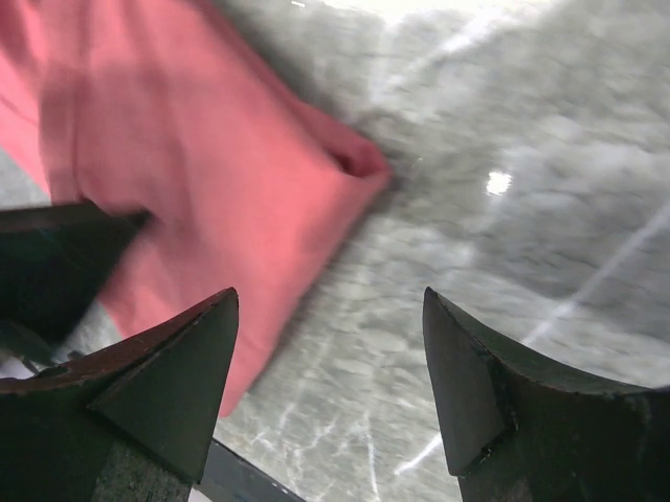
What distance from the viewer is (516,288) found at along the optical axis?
0.157 metres

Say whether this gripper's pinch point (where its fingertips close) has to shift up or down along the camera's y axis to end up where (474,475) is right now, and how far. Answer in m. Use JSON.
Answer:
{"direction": "down", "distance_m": 0.030}

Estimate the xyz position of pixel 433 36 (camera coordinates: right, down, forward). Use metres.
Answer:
(0.030, -0.071, 0.136)

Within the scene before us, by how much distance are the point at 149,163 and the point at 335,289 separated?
4.77 inches

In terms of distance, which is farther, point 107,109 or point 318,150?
point 107,109

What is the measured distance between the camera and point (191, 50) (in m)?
0.173

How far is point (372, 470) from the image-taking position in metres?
0.265

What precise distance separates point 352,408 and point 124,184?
19.2cm

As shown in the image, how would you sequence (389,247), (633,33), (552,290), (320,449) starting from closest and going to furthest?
(633,33) → (552,290) → (389,247) → (320,449)

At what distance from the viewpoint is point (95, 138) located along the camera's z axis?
24.0 centimetres

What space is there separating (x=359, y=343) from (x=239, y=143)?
0.118 meters

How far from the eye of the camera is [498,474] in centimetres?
7.5

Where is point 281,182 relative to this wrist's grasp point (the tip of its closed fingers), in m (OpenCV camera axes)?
(-0.020, -0.045, 0.016)

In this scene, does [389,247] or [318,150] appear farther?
[389,247]

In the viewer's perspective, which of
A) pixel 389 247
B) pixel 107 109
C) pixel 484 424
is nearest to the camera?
pixel 484 424

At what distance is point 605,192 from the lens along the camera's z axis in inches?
5.02

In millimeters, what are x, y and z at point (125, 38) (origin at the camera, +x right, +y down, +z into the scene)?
(-103, -100, 192)

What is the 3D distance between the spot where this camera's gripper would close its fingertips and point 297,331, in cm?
10.4

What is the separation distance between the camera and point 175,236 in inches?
9.37

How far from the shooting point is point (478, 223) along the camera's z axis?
155 millimetres

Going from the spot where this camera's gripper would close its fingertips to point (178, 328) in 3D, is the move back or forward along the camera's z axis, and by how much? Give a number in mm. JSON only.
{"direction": "back", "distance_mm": 47}

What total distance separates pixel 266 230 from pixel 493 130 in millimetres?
99

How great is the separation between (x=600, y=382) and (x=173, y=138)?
0.198 m

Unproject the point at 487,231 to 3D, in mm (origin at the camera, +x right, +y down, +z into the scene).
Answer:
(54, -7, 154)

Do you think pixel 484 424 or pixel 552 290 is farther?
pixel 552 290

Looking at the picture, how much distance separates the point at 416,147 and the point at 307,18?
0.217ft

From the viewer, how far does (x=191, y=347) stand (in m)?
0.103
